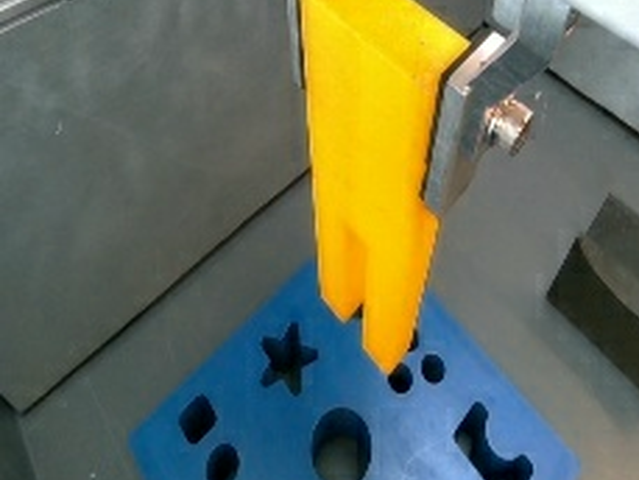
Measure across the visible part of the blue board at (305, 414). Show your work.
True size ~ 27.7 cm
Opposite edges: (154, 414), (537, 414)
Size in the image = 537 - 154 = 383 px
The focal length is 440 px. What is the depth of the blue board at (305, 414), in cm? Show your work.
Depth = focal length * true size / size in the image = 440 * 27.7 / 383 = 31.8 cm
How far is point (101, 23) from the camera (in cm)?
37.9
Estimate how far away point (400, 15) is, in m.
0.128
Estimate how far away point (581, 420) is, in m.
0.364
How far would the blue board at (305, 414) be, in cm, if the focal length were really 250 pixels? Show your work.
Depth = focal length * true size / size in the image = 250 * 27.7 / 383 = 18.1 cm
